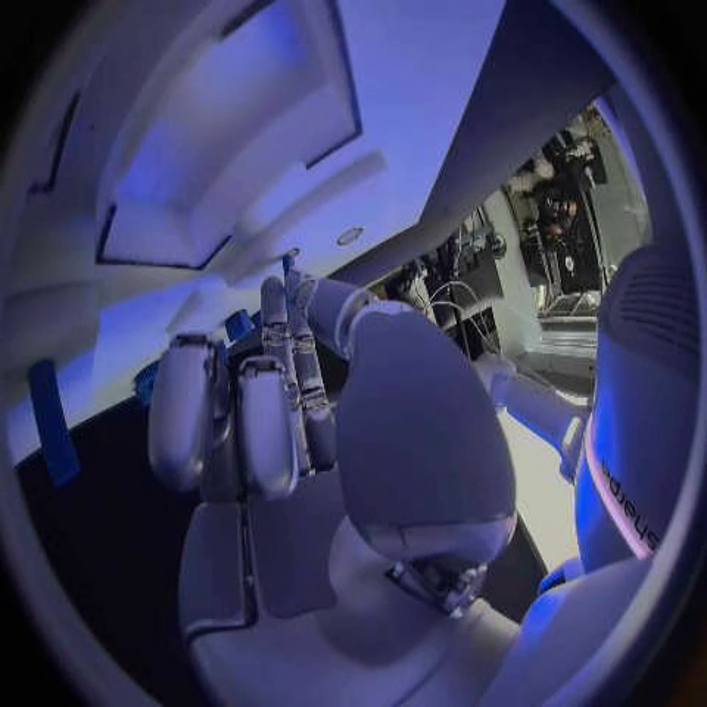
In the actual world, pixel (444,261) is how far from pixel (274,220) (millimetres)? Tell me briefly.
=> Estimated: 690 millimetres.
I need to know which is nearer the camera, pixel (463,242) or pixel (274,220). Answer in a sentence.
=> Pixel (274,220) is closest.
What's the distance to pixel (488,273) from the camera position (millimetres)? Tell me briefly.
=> Close to 1186 millimetres.
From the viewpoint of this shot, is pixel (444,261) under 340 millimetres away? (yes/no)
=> No
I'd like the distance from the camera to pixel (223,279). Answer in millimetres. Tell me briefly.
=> Estimated at 108 millimetres.
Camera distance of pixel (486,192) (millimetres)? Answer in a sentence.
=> It's 215 millimetres away.
